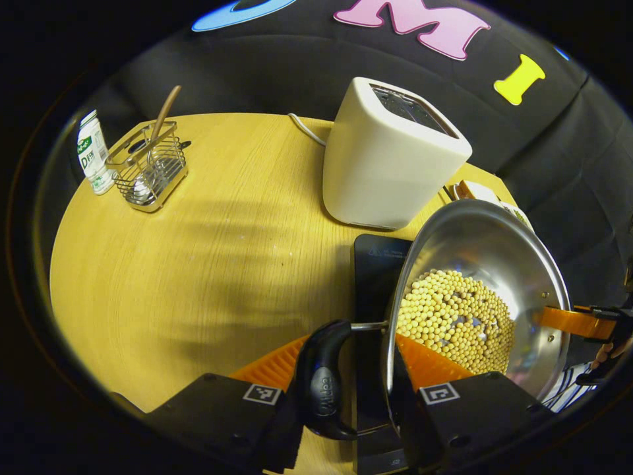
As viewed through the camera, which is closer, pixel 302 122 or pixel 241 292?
pixel 241 292

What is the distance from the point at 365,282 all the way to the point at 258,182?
0.217 metres

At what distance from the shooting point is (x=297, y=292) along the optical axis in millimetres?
215

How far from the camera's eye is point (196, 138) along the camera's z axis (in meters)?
0.329

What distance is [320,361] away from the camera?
0.284 ft

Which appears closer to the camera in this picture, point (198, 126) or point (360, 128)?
point (360, 128)

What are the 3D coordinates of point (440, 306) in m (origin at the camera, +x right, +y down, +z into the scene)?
(0.118, 0.077, 0.170)

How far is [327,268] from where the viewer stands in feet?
0.774

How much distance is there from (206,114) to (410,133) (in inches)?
19.97

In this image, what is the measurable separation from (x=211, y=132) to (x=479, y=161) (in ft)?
2.900

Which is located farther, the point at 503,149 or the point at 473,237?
the point at 503,149

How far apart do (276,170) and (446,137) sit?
242mm

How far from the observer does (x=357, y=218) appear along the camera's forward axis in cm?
25.0

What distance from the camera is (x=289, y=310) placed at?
0.663 feet

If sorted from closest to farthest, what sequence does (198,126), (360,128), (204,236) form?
(360,128) < (204,236) < (198,126)

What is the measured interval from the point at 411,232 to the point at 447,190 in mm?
162

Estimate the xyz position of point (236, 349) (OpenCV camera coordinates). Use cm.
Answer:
(-8.4, 12.1, 17.0)

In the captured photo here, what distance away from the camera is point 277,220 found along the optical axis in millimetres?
261

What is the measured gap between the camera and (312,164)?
0.329m

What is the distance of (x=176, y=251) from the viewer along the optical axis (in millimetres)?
213

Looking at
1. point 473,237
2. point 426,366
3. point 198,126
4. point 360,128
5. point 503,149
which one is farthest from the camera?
point 503,149

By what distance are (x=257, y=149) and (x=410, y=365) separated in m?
0.383

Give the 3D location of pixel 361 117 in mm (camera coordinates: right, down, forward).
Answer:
(34, -118, 152)
